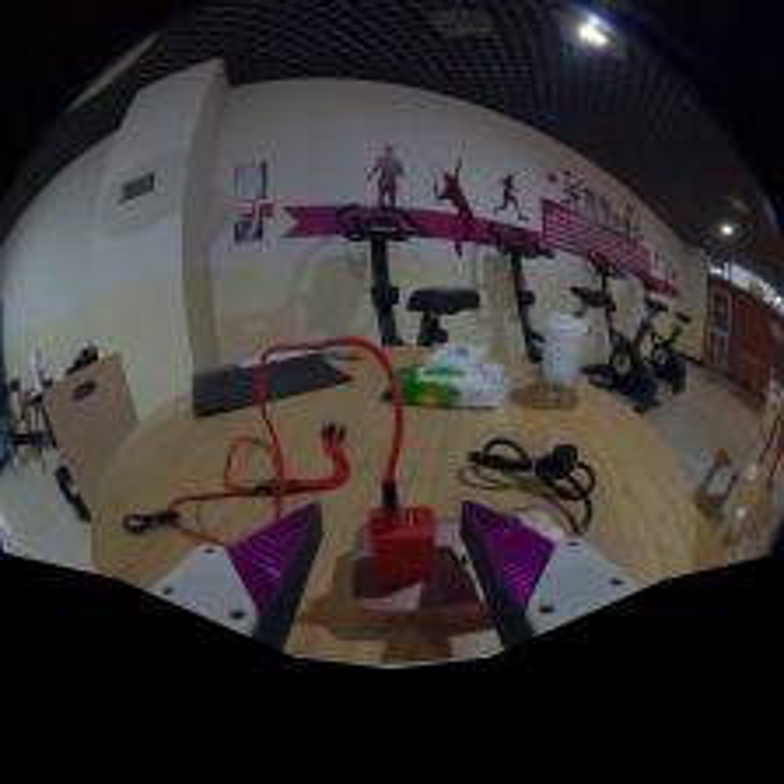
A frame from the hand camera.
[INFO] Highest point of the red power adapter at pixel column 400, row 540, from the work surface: 8 cm
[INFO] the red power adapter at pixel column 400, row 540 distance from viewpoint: 15 cm
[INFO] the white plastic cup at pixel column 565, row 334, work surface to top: 14 cm
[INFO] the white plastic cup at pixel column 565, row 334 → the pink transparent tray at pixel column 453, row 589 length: 44 cm
